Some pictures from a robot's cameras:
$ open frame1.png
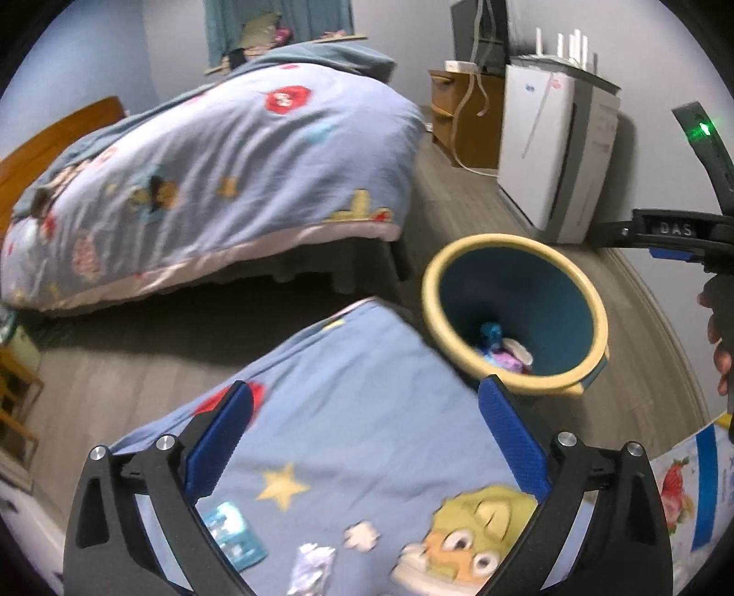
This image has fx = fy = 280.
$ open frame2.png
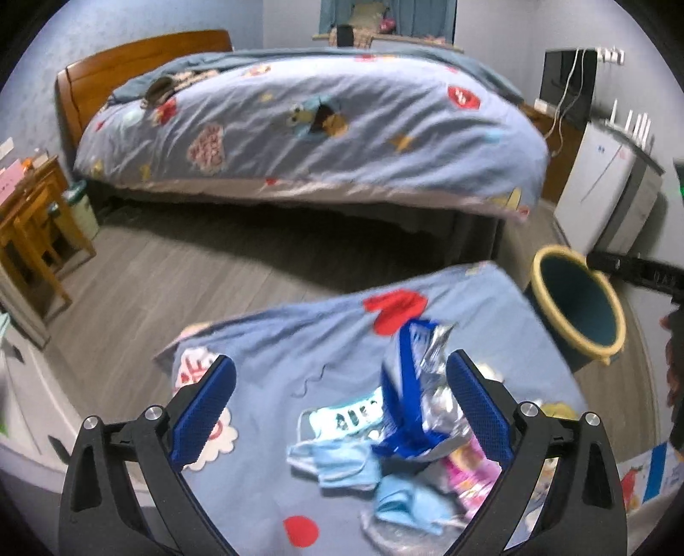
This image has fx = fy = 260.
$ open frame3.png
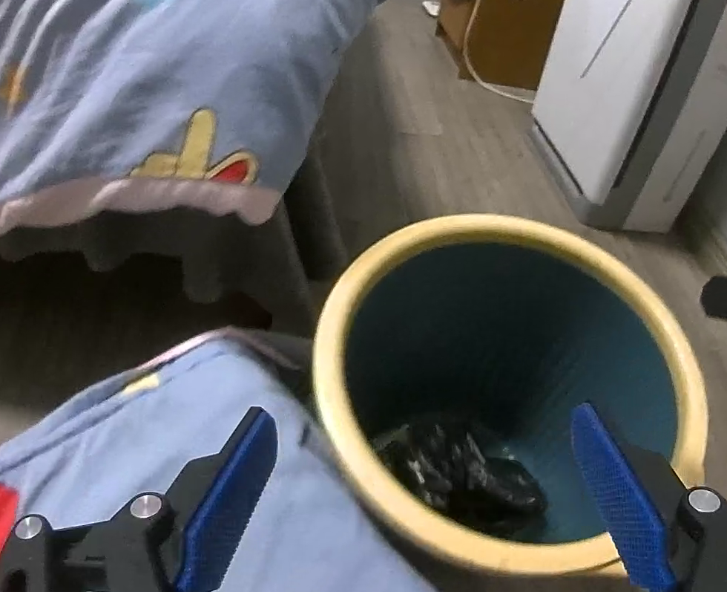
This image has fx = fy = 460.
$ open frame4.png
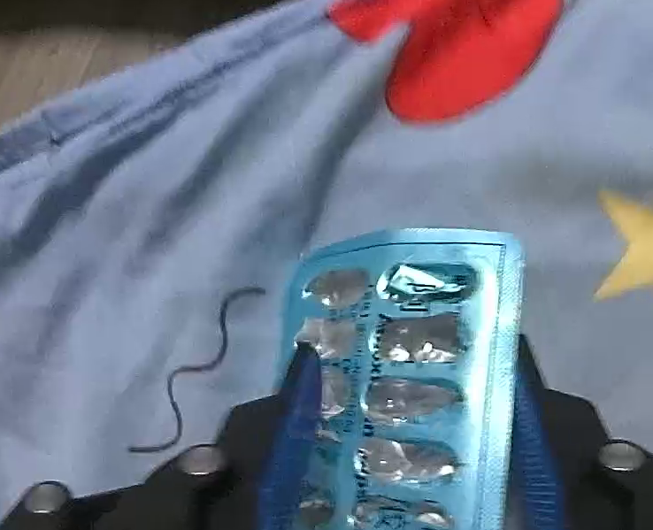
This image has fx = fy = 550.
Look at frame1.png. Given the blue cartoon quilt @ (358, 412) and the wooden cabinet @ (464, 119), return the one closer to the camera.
The blue cartoon quilt
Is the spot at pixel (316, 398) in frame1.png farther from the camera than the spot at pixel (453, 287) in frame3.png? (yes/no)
No
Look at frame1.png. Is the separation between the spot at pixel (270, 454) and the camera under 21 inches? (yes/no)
Yes
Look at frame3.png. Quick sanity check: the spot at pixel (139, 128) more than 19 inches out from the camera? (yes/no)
No
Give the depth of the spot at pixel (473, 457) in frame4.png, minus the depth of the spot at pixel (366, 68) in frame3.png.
-42.8 inches
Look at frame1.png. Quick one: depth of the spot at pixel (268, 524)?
Approx. 7.7 inches
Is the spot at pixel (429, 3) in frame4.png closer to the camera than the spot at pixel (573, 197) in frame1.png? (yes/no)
Yes
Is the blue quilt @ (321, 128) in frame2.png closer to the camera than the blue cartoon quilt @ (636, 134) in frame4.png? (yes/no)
No
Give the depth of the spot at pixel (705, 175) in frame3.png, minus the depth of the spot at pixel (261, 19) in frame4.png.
22.1 inches
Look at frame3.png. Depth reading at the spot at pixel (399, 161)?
Approx. 34.1 inches
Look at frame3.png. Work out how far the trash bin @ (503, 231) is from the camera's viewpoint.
Approx. 13.3 inches
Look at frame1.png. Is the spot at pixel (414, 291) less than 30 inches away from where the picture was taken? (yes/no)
Yes
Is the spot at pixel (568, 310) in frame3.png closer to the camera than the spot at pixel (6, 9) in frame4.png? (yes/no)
Yes
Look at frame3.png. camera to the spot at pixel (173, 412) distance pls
Approx. 9.7 inches
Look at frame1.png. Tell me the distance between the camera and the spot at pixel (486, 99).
Approx. 37.2 inches
